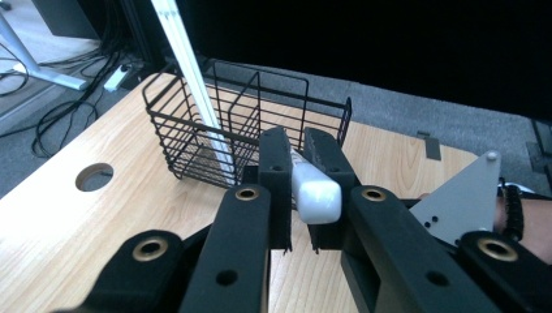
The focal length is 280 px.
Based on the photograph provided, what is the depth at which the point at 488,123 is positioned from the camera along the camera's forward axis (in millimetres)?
1377

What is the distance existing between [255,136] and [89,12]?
5.456 ft

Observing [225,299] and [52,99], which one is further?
[52,99]

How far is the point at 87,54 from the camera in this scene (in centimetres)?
181.5

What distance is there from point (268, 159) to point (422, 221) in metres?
0.180

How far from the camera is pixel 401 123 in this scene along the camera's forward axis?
1373 mm

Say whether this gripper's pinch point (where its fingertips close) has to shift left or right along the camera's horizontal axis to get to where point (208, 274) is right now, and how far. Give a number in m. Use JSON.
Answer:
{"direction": "left", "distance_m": 0.022}

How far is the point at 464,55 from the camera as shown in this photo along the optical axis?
1.061m

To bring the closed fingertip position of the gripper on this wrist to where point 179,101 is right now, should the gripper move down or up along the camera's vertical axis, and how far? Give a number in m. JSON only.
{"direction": "up", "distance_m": 0.101}

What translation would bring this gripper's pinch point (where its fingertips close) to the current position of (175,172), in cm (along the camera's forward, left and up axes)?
(25.9, 14.2, -1.9)

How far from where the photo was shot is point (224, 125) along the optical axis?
0.472 meters

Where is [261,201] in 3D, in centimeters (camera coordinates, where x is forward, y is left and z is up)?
(7.3, 0.4, -1.2)

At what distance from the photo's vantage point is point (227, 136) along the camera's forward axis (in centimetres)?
26.9

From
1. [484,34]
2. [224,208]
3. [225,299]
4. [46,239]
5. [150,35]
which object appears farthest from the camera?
[150,35]

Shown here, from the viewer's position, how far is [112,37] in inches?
66.74

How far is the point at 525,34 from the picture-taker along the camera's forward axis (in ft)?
3.086

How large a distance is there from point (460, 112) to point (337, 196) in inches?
64.83

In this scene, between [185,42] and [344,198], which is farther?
[185,42]

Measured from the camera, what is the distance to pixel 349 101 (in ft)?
0.930

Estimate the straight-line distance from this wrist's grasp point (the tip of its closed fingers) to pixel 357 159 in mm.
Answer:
326

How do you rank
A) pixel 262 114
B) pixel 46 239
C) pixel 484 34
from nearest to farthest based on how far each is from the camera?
pixel 46 239, pixel 262 114, pixel 484 34

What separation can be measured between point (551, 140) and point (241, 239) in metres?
1.752

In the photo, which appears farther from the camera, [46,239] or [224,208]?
[46,239]

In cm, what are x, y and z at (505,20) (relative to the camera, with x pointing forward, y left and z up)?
(92.9, -76.1, 45.1)

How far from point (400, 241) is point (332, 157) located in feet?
0.129

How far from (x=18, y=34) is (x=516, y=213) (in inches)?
108.88

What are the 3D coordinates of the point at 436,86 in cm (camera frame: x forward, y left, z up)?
(120.7, -69.1, 30.0)
